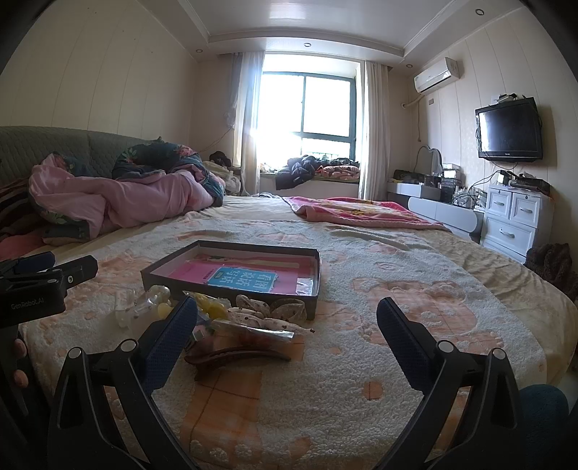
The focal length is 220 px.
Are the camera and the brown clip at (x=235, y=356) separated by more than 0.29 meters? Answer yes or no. No
